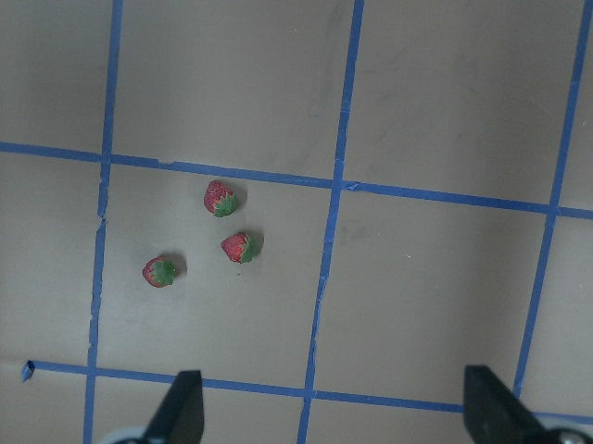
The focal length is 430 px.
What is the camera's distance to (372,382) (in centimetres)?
48.0

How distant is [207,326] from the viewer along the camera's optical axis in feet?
1.540

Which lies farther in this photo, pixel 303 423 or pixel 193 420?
pixel 303 423

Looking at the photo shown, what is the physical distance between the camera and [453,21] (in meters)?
0.439

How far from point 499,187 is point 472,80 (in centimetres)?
11.7

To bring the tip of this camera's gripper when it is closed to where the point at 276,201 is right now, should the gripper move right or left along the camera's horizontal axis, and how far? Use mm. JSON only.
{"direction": "left", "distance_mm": 35}

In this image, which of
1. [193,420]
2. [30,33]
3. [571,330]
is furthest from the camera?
[571,330]

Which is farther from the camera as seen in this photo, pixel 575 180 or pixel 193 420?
pixel 575 180

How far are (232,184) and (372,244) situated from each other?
0.536 ft

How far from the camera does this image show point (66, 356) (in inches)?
18.48

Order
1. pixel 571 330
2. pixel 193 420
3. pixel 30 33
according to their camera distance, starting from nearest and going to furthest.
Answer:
pixel 193 420 < pixel 30 33 < pixel 571 330

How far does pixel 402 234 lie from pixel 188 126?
0.830ft

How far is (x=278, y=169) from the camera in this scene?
1.486 ft

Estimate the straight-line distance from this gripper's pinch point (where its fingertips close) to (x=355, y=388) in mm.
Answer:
348

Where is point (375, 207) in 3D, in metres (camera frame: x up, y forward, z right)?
(0.017, 0.459, 0.083)

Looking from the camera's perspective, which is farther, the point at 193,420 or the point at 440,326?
the point at 440,326

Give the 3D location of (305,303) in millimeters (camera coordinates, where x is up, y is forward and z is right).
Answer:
(-88, 469, 8)

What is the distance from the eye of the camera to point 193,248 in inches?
18.13

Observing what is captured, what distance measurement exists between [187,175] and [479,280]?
33.4 cm

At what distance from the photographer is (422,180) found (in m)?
0.456

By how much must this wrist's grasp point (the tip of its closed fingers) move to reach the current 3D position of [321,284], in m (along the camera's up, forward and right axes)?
(-0.008, 0.307, 0.013)

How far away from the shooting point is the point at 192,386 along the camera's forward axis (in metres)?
0.134

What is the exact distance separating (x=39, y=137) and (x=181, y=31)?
0.183 metres

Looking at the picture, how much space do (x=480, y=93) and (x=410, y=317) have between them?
24.9cm

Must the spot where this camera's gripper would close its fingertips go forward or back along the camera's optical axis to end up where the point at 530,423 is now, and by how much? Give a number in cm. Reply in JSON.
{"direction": "back", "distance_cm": 5.0}

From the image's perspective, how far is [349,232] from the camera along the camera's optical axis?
0.461 meters

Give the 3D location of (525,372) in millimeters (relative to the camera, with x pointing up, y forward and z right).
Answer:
(-167, 482, 256)
